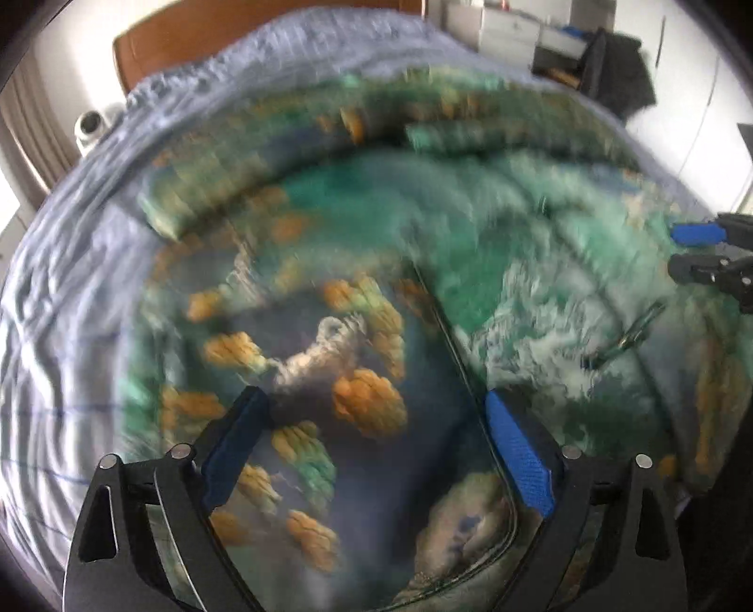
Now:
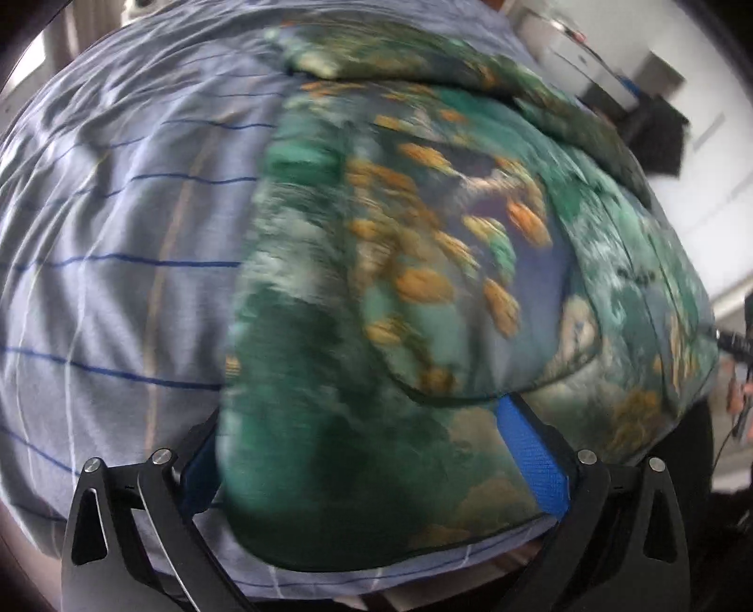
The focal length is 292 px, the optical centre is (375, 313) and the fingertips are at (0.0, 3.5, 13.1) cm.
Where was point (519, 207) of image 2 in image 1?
[354, 379]
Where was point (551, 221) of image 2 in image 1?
[418, 366]
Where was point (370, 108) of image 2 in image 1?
[186, 287]
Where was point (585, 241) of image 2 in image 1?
[505, 355]
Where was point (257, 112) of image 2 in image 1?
[126, 310]
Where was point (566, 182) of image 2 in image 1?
[480, 242]
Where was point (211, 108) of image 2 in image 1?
[102, 311]
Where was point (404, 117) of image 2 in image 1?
[224, 278]
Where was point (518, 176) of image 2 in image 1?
[361, 310]
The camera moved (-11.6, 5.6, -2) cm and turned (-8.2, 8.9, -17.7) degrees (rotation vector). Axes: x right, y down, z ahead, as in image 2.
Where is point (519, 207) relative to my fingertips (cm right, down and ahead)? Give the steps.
Same point in image 1: (354, 379)
Lens distortion: too large to triangulate
Depth by eye ≈ 13.9 cm
Right of the camera ≈ 8.0 cm
Down from the camera ≈ -5.8 cm
From the fingertips = (right, down, depth) - fingertips = (8.0, -5.8, 13.9) - (0.0, 3.5, 13.1) = (8.0, -9.3, 0.8) cm
Between the fingers? no
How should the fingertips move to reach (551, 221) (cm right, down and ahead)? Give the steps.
Same point in image 1: (418, 366)
Lens distortion: too large to triangulate
Depth by eye ≈ 14.4 cm
Right of the camera ≈ 10.5 cm
Down from the camera ≈ -5.5 cm
From the fingertips = (right, down, depth) - fingertips = (10.5, -5.5, 14.4) - (0.0, 3.5, 13.1) = (10.5, -9.0, 1.3) cm
Between the fingers? no
